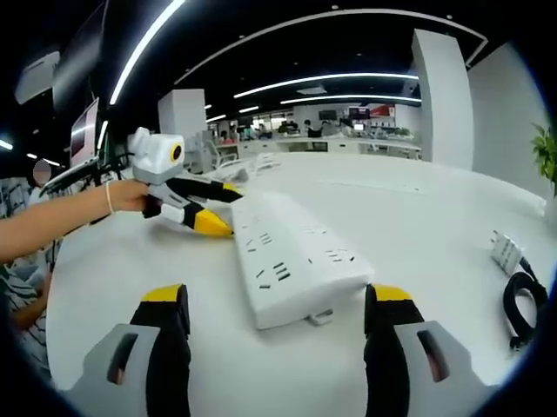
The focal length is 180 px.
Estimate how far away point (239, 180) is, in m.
0.492
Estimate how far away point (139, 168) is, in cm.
20.8
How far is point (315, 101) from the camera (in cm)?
479.9
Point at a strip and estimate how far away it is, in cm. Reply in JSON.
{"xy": [291, 261], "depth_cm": 13.8}
